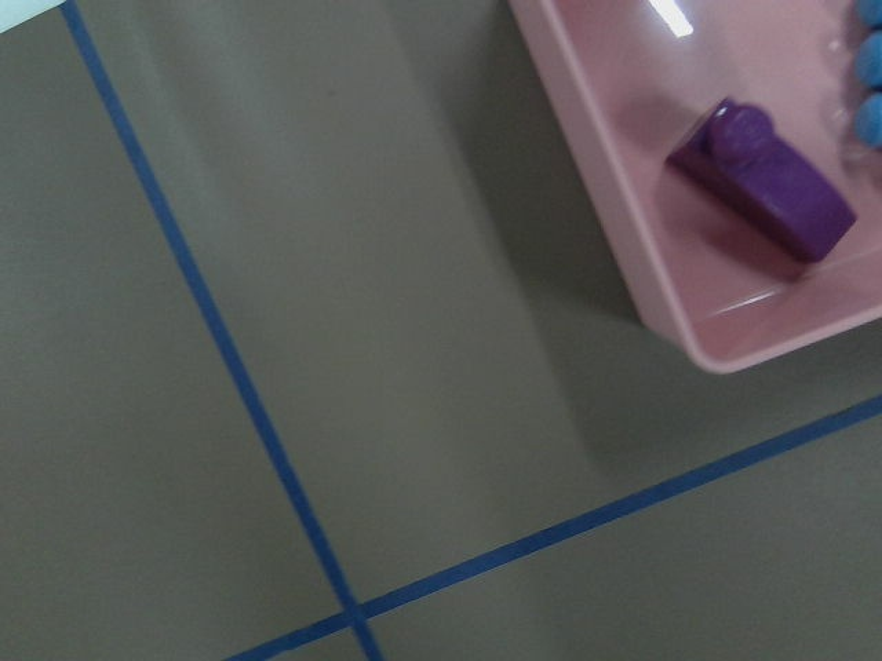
the purple block at (733, 154), width
A) 2.2 inches
B) 1.6 inches
Answer:
B) 1.6 inches
